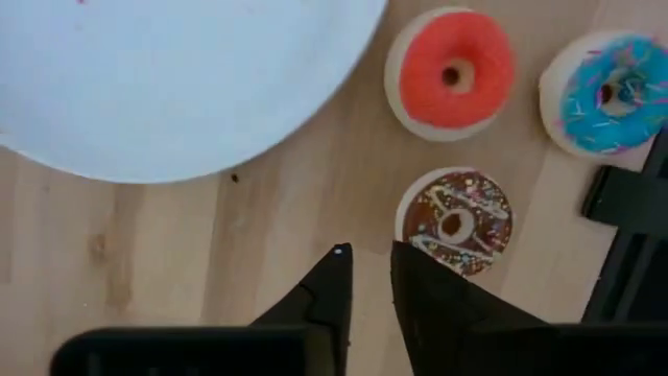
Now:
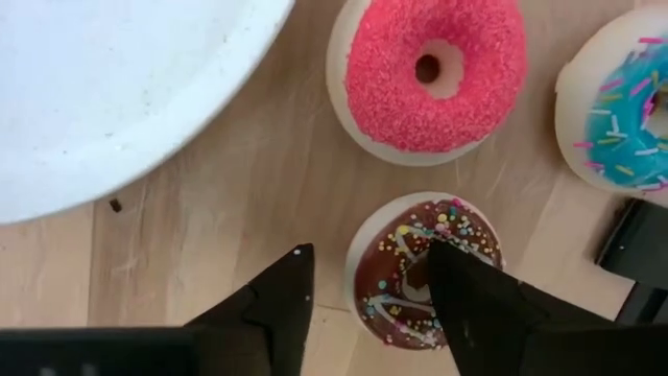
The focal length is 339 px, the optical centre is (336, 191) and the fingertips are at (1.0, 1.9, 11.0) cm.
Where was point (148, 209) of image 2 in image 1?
[257, 180]
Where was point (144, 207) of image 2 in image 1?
[254, 179]
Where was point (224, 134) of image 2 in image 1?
[314, 124]
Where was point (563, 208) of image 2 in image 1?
[553, 173]
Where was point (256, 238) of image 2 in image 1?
[332, 201]
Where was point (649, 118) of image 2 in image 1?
[603, 103]
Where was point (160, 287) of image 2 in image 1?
[260, 239]
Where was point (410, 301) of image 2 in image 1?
[444, 242]
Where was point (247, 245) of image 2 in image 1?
[325, 207]
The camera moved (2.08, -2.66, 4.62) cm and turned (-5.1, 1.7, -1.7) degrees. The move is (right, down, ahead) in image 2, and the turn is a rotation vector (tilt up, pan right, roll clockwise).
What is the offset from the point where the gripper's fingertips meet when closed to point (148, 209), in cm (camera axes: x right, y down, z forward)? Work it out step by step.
In image 1: (257, 180)
Lens distortion: small
Corrected for the turn = (257, 180) rotated by (5.1, -1.7, 1.7) degrees = (247, 147)
Disparity in x = 247 - 148 = 99 px
Pixels from centre = 247 - 336 = -89 px
Depth = (focal length * move right - pixels from centre * move ahead) / disparity = (339 * 2.08 - (-89) * 4.62) / 99 = (705.12 - (-411.18)) / 99 = 1116.3 / 99 = 11.3 cm
Right of the camera = (x - centre x) * depth / focal length = (148 - 336) * 11.3 / 339 = -6.3 cm
Down from the camera = (y - centre y) * depth / focal length = (209 - 191) * 11.3 / 339 = 0.6 cm
From the fingertips = (right, down, depth) - fingertips = (-6.3, 0.6, 11.3) - (1.0, 1.9, 11.0) = (-7.3, -1.3, 0.3) cm
Would closing now pinch that exact spot? no
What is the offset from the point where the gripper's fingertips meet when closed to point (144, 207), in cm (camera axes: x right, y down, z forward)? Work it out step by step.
In image 1: (254, 179)
Lens distortion: small
Corrected for the turn = (254, 179) rotated by (5.1, -1.7, 1.7) degrees = (243, 146)
Disparity in x = 243 - 144 = 99 px
Pixels from centre = 243 - 336 = -93 px
Depth = (focal length * move right - pixels from centre * move ahead) / disparity = (339 * 2.08 - (-93) * 4.62) / 99 = (705.12 - (-429.66)) / 99 = 1134.78 / 99 = 11.5 cm
Right of the camera = (x - centre x) * depth / focal length = (144 - 336) * 11.5 / 339 = -6.5 cm
Down from the camera = (y - centre y) * depth / focal length = (207 - 191) * 11.5 / 339 = 0.5 cm
From the fingertips = (right, down, depth) - fingertips = (-6.5, 0.5, 11.5) - (1.0, 1.9, 11.0) = (-7.5, -1.4, 0.5) cm
Would closing now pinch that exact spot? no
